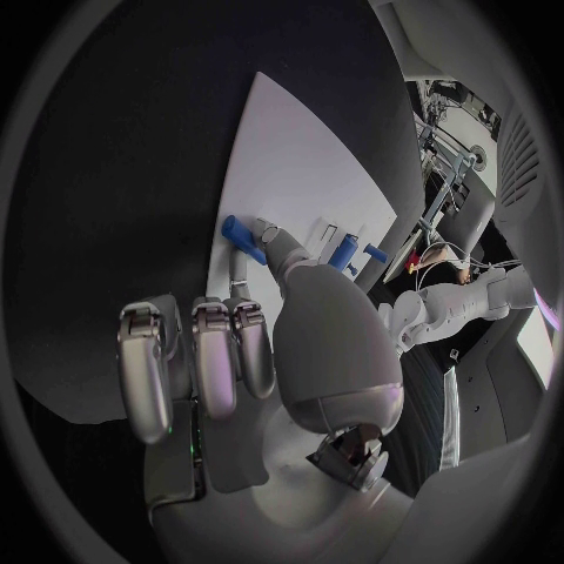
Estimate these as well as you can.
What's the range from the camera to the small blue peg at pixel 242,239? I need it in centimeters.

11.8

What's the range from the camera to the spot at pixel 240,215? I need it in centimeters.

11.4

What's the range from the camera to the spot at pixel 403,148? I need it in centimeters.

17.3

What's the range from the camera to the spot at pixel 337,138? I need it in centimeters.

11.4

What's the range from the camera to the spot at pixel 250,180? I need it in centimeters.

10.2

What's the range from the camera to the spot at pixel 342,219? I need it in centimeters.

19.0

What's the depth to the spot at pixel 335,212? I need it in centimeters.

17.4

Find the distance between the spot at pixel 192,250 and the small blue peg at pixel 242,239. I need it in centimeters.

4.1

